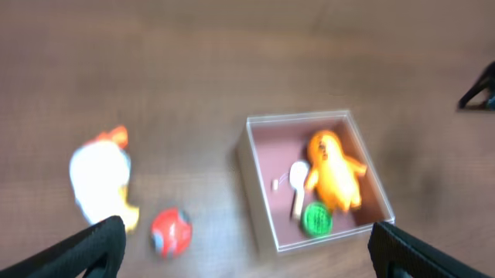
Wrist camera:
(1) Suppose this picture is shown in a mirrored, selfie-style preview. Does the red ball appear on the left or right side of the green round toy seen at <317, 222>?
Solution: right
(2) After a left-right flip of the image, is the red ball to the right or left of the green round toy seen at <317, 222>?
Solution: right
